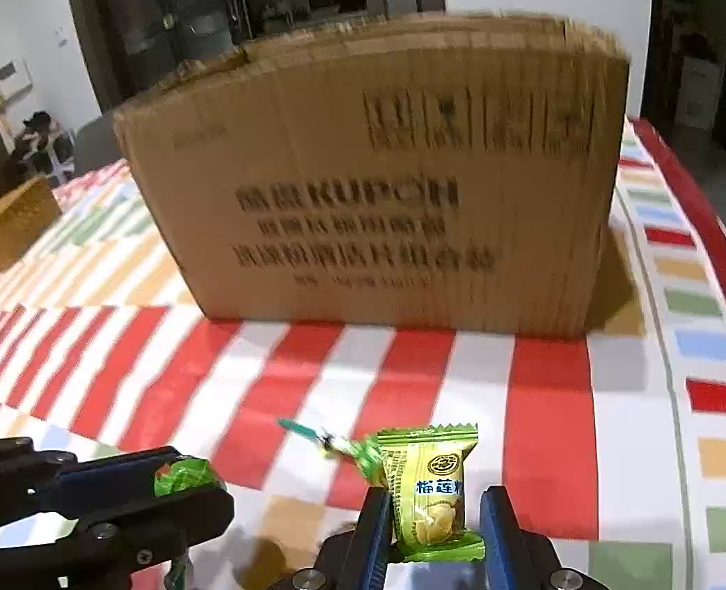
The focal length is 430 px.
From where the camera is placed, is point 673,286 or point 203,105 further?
point 673,286

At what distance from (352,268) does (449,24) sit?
0.175 metres

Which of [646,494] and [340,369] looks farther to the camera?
[340,369]

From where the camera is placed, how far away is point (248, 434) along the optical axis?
20.4 cm

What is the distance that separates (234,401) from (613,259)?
0.252 m

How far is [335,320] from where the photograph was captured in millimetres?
245

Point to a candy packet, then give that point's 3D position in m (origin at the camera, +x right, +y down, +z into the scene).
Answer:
(429,497), at (0.017, 0.054, 0.106)

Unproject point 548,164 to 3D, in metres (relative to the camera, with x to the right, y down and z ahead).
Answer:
(0.066, -0.051, 0.145)

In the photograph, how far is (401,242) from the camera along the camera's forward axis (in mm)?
192

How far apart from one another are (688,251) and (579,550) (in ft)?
0.776

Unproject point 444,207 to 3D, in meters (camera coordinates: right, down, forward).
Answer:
(0.032, -0.036, 0.173)

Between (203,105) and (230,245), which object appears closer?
(203,105)

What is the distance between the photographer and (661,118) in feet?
8.459

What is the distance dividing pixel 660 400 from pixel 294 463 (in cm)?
18.1

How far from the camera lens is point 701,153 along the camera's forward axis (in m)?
2.084

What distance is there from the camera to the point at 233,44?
1.423 meters

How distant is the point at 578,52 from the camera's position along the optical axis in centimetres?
11.3

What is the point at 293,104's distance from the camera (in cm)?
15.7
